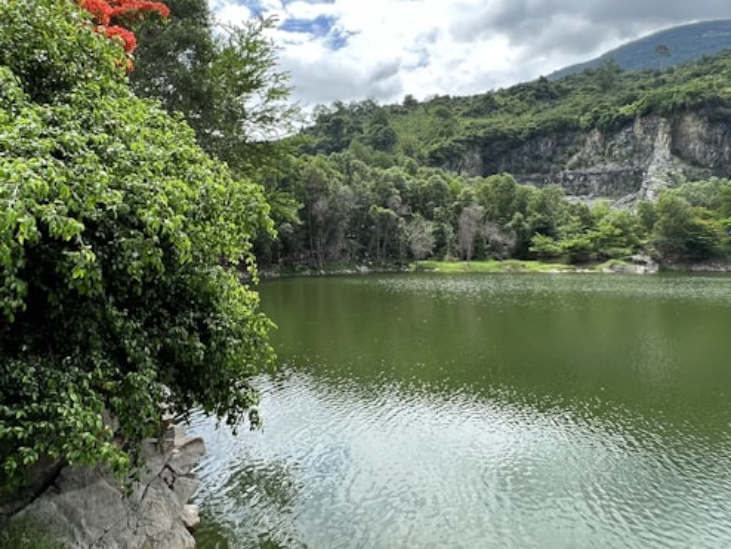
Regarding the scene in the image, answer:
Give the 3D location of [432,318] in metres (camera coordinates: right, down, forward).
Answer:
(3.19, 2.12, 28.99)

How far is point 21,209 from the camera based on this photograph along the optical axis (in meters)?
3.99

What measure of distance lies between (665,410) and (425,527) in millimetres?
8592

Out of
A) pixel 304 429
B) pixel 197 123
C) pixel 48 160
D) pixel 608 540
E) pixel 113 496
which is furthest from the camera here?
pixel 197 123

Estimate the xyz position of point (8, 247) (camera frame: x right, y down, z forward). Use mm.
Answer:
(-2359, -178, 3900)

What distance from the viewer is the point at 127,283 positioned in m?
6.03

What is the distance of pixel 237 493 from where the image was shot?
1071 centimetres

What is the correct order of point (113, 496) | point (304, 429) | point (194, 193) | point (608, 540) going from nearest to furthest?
point (194, 193), point (113, 496), point (608, 540), point (304, 429)

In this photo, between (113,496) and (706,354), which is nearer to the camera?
(113,496)

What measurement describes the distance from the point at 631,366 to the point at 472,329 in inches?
301

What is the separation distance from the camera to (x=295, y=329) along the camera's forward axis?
26.0m

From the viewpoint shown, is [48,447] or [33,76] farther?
[33,76]

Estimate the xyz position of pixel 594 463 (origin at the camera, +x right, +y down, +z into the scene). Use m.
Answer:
(4.54, 3.77, 12.11)

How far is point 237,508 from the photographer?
10176 mm

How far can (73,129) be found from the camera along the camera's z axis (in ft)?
18.7

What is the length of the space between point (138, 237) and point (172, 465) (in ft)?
18.1

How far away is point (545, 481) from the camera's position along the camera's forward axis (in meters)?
11.4

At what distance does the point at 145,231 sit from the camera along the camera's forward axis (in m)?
5.88

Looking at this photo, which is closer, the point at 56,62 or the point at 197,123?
the point at 56,62

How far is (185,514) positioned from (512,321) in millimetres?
21312

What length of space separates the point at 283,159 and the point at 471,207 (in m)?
52.1

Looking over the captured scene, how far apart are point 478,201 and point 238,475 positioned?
67615 millimetres

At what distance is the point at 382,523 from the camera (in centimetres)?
982
